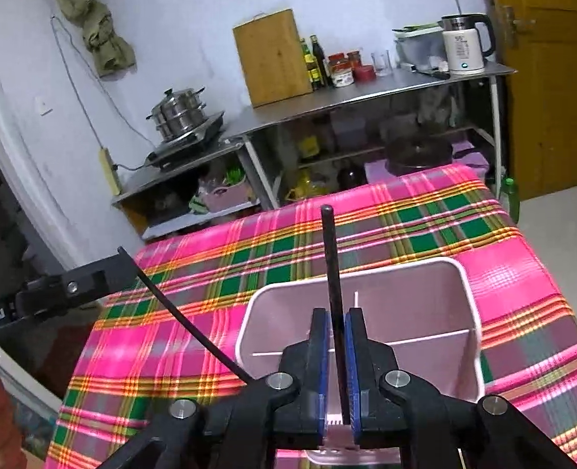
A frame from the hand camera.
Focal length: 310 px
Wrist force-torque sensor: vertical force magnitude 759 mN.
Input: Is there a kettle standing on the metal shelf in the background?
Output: Yes, there is.
Input: Looking at this photo, is the spot at pixel column 466, row 238 or the pale pink divided holder at column 468, row 306 farther from where the picture was taken?
Output: spot at pixel column 466, row 238
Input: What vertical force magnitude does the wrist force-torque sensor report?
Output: The wrist force-torque sensor reports a vertical force magnitude of 759 mN.
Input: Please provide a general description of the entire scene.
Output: A pale plastic container with inner dividers rests on a table covered with a brightly coloured plaid cloth, and black gripper parts extend into the foreground. Behind the table, metal shelving against a white wall holds a steel pot, a wooden board, bottles, jars and a kettle. A brown door is visible at the right.
Input: For my depth test, please say which of the plaid tablecloth at column 528, row 265 and the spot at pixel column 395, row 363 is the farther object.
Output: plaid tablecloth at column 528, row 265
Input: How far does the camera sit from the spot at pixel column 180, row 11? Measure in inches. Leave out the unit.
Output: 49.6
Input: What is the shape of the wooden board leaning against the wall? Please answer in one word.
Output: Rectangular
